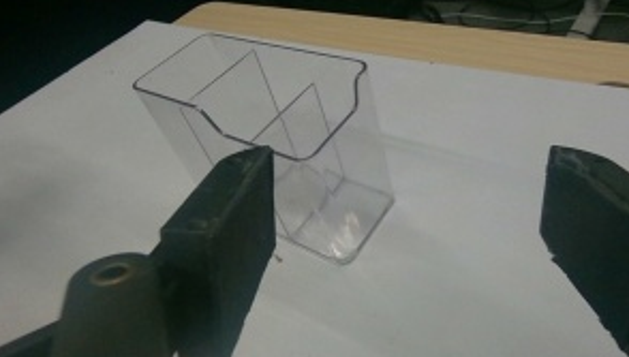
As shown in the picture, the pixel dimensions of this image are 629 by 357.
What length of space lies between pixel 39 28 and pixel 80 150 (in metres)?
0.870

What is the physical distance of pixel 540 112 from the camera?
310 mm

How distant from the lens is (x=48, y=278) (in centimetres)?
33.0

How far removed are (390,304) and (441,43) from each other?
0.291 meters

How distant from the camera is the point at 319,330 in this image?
0.248 metres

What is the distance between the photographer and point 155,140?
0.413 meters

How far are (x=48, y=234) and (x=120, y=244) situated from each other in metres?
0.068

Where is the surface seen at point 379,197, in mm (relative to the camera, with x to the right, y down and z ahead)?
(40, 11, 277)

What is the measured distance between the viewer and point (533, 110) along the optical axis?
1.031ft

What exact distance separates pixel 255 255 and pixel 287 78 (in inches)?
7.77

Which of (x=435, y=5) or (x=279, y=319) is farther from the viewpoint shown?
(x=435, y=5)

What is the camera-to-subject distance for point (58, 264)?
0.337m

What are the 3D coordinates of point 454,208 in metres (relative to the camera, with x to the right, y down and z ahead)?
(0.085, 0.018, 0.276)

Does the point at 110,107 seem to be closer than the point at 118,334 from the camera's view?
No

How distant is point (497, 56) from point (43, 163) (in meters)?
0.414

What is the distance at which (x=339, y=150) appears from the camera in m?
0.226

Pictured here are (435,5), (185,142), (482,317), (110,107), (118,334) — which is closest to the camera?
(118,334)

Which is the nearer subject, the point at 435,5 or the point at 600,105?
the point at 600,105

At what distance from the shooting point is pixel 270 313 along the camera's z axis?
26.4cm

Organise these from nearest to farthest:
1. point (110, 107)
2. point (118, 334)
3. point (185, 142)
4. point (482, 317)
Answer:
1. point (118, 334)
2. point (482, 317)
3. point (185, 142)
4. point (110, 107)

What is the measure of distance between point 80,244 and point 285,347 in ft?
0.597

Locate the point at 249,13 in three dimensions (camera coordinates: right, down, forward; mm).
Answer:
(-83, -213, 602)

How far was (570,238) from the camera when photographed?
0.282 feet
